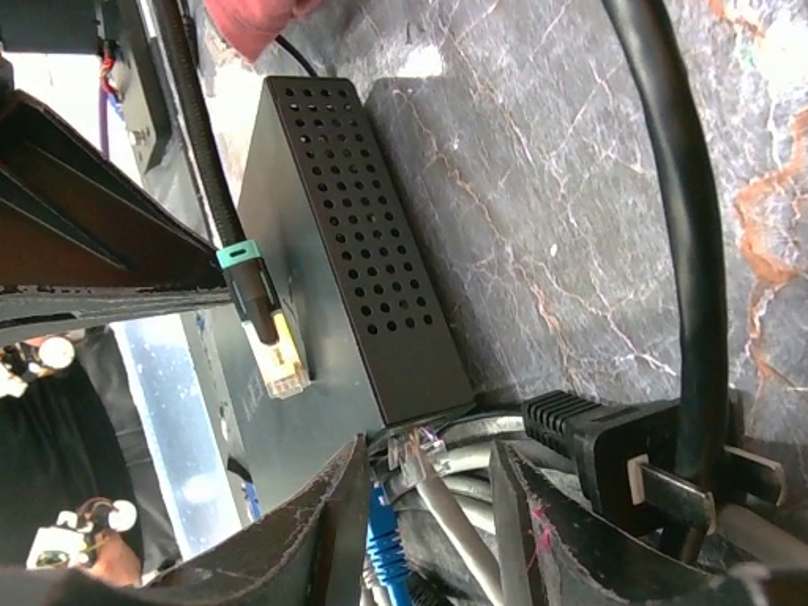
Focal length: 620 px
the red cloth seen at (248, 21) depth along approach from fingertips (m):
0.102
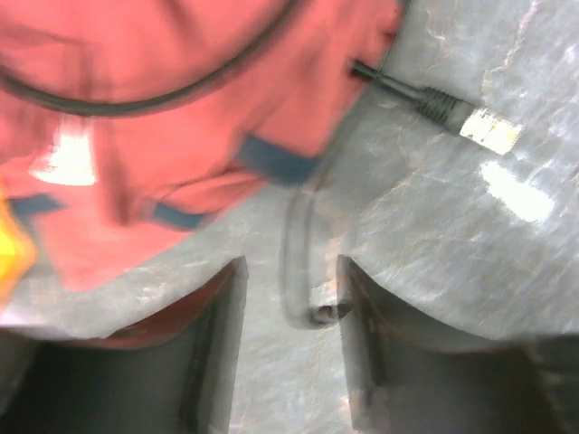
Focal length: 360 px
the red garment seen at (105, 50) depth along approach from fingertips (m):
0.098
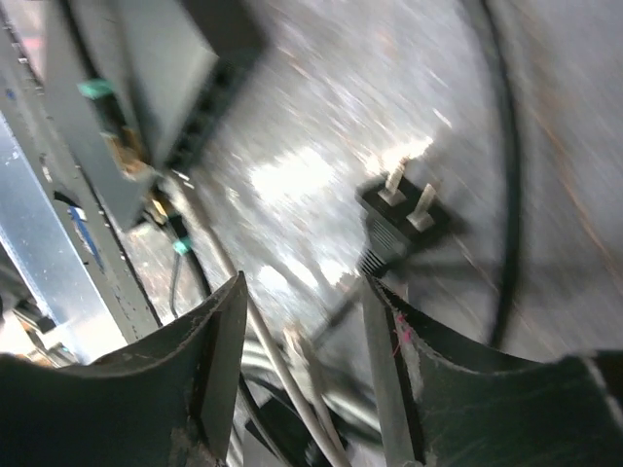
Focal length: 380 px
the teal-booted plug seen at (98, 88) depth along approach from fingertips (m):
0.072
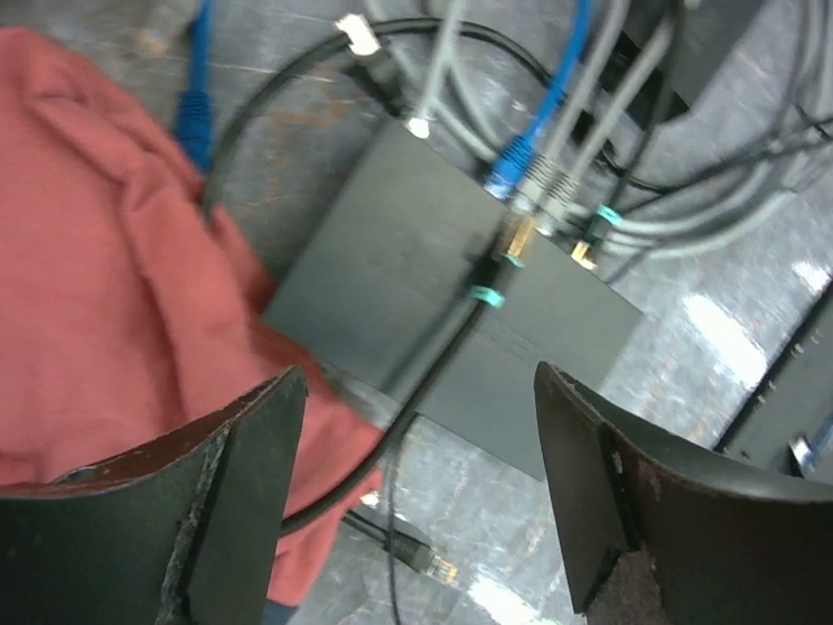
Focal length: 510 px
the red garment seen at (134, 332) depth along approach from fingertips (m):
0.038
